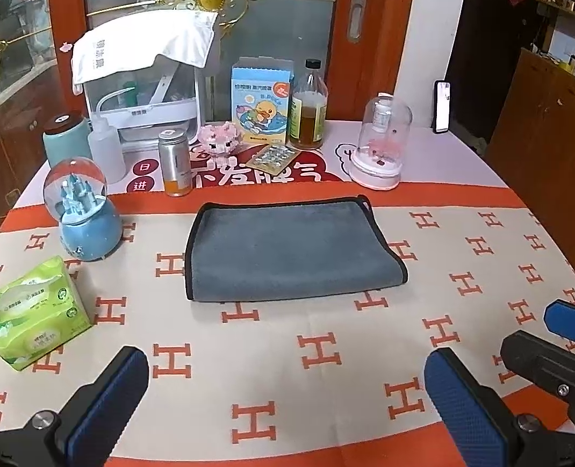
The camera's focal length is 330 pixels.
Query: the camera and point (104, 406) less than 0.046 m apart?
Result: no
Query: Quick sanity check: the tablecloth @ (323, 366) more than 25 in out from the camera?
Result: no
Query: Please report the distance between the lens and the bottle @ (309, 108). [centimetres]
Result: ~64.5 cm
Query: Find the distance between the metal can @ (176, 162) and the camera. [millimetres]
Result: ~523 mm
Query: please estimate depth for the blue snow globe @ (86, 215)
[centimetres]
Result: ~40.4 cm
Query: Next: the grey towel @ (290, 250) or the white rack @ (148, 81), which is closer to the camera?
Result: the grey towel
